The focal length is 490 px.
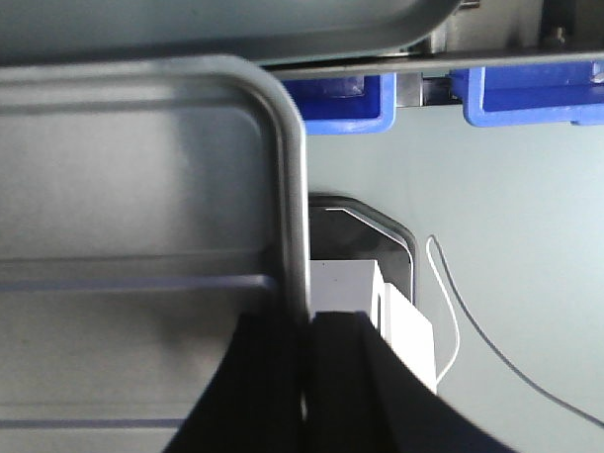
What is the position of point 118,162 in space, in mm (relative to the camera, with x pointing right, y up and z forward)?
(-43, 15, 113)

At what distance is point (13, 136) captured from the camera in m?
0.12

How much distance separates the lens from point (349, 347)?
10.1 cm

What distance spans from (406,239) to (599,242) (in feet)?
1.32

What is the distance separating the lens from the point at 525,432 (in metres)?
1.14

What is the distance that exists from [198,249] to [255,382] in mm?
41

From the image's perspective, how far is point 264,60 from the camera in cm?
16.3

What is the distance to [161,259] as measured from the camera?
120 mm

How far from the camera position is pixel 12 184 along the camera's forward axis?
0.395 ft

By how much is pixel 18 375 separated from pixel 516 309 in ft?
3.69

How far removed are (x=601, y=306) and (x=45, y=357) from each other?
3.183ft

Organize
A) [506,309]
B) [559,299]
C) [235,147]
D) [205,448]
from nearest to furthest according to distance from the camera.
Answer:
[205,448]
[235,147]
[559,299]
[506,309]

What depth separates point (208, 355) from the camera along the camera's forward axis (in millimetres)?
135

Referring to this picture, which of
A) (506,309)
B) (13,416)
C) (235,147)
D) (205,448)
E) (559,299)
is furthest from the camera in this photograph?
(506,309)

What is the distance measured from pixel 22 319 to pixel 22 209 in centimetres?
3.4

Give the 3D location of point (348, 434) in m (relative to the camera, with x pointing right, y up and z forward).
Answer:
(0.007, -0.033, 0.078)

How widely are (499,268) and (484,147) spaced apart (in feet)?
0.90

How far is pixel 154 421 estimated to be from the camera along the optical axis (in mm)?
146

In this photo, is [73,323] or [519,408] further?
[519,408]

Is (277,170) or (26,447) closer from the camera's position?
(277,170)

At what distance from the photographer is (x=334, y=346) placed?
0.332 feet

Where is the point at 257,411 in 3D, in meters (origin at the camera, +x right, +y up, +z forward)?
(-0.007, -0.030, 0.079)

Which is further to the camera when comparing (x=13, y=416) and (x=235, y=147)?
(x=13, y=416)
